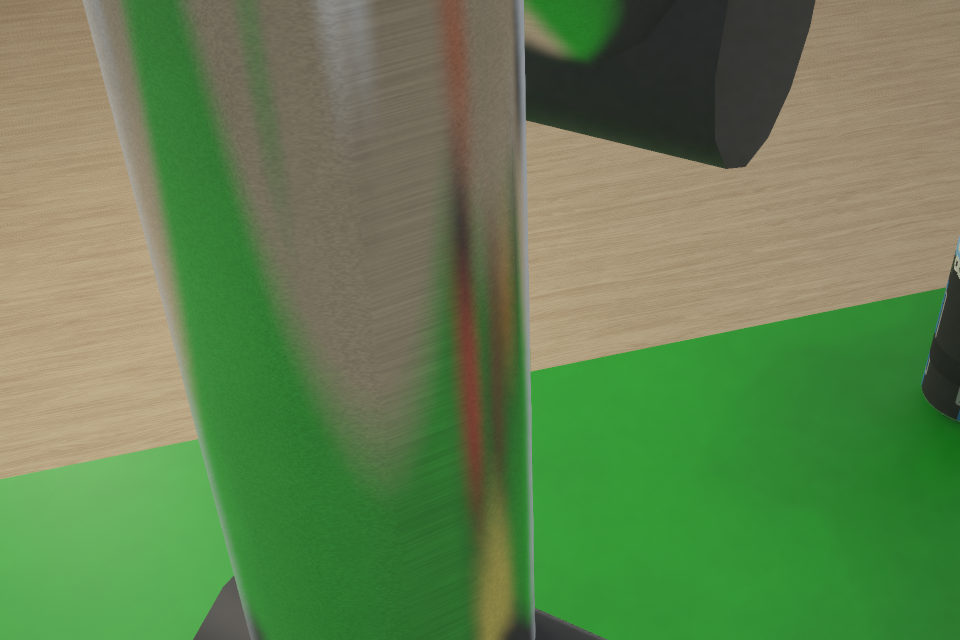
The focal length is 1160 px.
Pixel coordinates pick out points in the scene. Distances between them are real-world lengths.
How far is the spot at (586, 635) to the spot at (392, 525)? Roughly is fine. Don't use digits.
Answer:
Twelve centimetres
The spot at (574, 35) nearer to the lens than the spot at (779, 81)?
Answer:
Yes
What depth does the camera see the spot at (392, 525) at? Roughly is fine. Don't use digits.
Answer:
Twenty-five centimetres
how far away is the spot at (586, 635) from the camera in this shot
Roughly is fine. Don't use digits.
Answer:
Thirty-five centimetres
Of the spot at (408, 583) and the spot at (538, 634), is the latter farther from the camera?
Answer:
Yes
